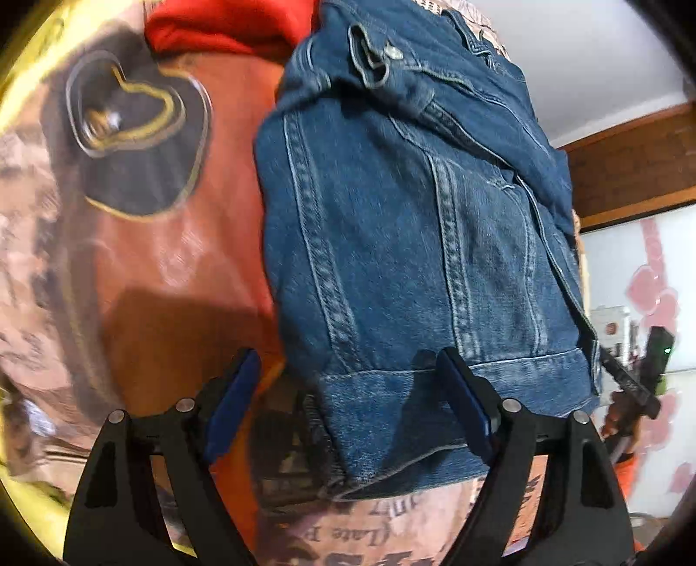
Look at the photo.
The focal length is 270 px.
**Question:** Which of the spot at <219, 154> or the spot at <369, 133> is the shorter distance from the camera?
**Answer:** The spot at <219, 154> and the spot at <369, 133> differ in depth, and the closer of them is the spot at <219, 154>.

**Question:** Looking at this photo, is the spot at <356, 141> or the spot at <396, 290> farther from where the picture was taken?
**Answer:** In this photo, of the spot at <356, 141> and the spot at <396, 290>, the more distant one is the spot at <356, 141>.

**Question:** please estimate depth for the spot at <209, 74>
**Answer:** Along the camera's viewing axis, the spot at <209, 74> is 127 mm out.

